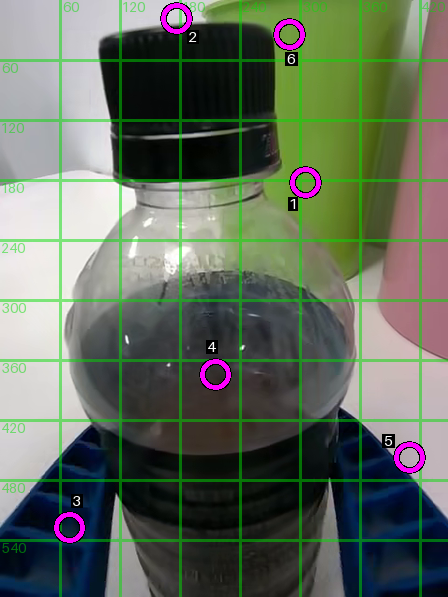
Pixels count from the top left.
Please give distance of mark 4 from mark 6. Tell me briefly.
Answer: I get 10 in.
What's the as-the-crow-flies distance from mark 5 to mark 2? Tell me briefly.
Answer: roughly 23 in
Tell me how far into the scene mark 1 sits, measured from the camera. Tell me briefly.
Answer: Somewhere near 12 in.
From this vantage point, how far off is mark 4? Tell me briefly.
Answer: Roughly 3 in.
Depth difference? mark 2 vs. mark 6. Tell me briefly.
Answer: by 10 in
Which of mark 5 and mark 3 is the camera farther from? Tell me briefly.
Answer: The more distant is mark 5.
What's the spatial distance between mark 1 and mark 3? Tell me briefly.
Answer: Approximately 11 in.
